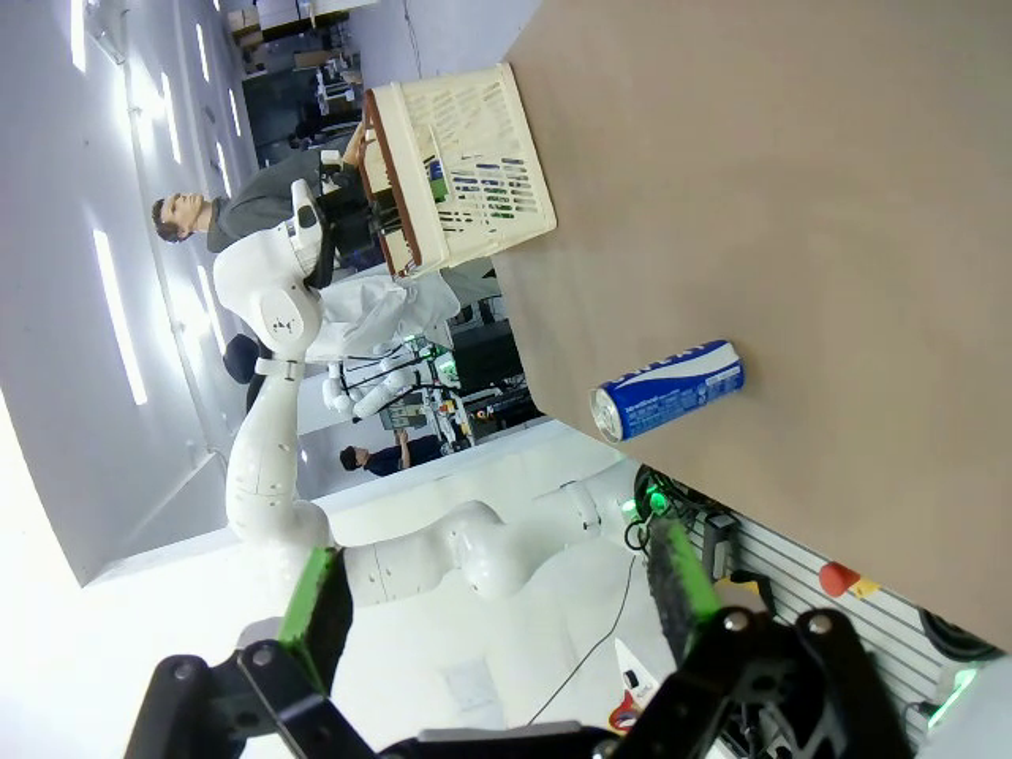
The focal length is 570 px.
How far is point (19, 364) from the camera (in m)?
1.855
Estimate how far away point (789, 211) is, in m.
0.359
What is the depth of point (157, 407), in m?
3.132
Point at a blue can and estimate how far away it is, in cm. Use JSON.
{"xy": [675, 386], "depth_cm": 46.2}
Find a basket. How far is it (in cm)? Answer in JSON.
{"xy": [448, 138], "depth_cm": 70.2}
